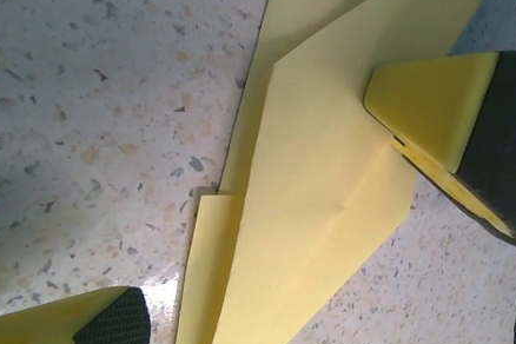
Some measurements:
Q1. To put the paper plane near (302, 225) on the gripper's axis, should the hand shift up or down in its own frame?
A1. It's down in the gripper's frame.

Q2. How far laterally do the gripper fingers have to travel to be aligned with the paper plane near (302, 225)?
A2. I'd say 10 mm left.

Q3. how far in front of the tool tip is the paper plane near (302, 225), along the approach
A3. I'd say 59 mm.

